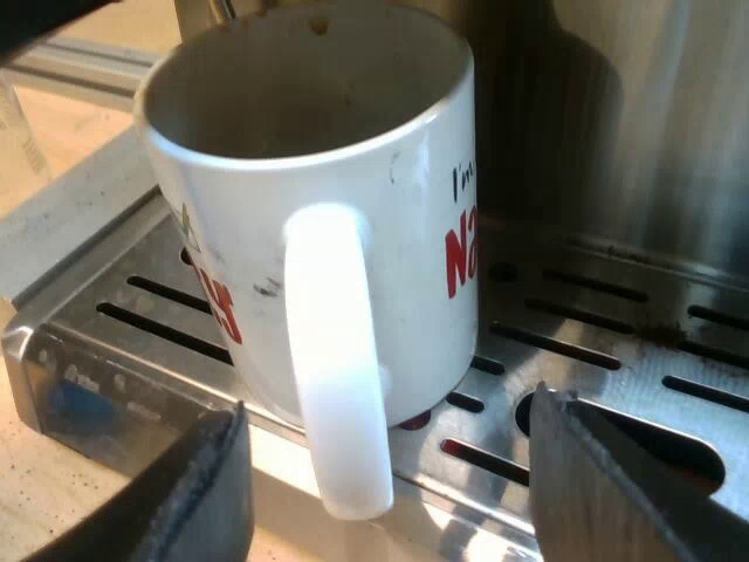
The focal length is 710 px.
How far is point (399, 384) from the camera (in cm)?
19.8
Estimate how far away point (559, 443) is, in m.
0.108
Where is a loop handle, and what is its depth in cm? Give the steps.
Pixel: (339, 363)
Endpoints: (315, 206), (355, 519)
Apparent size = √((355 - 315)² + (519 - 206)²) = 316 px
True size ≈ 6.8 cm
Depth = focal length · true size / apparent size = 710 · 6.8 / 316 = 15.3 cm
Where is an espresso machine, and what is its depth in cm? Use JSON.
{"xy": [655, 117], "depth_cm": 22.1}
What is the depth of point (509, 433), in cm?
20.6
